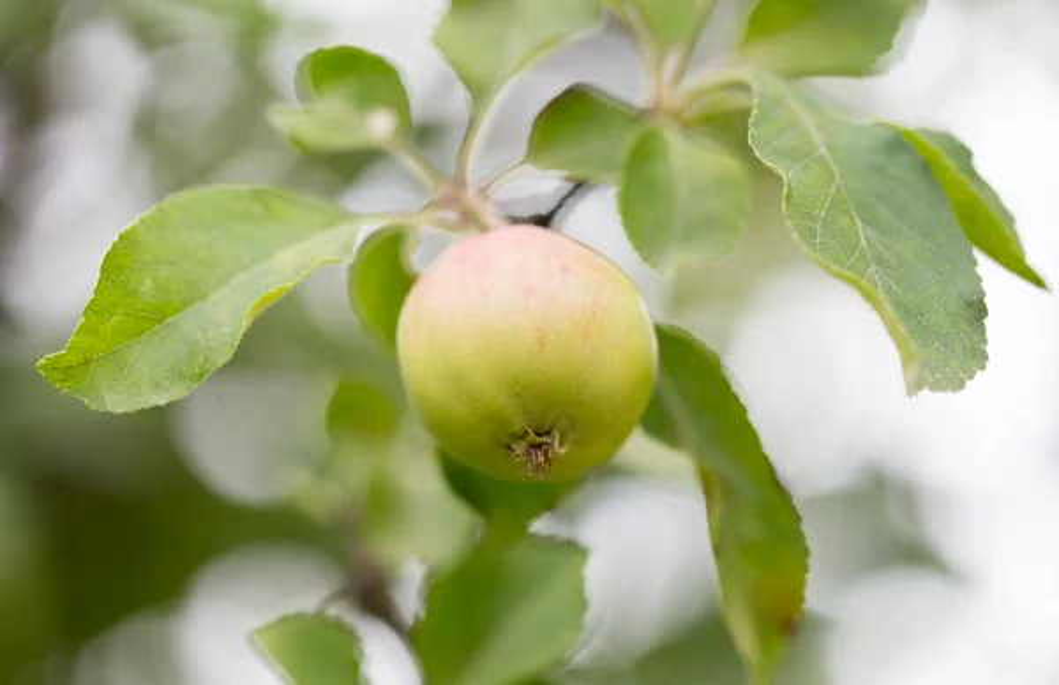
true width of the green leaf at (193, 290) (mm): 29
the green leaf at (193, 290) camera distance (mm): 363
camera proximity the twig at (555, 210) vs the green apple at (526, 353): green apple
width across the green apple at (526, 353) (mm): 46
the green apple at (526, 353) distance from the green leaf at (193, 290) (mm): 63
